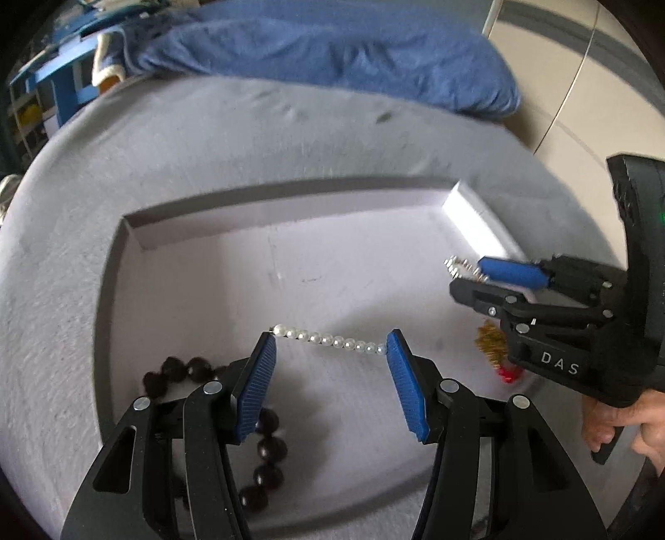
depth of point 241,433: 6.3 centimeters
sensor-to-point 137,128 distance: 26.3 centimeters
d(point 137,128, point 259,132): 21.8 centimeters
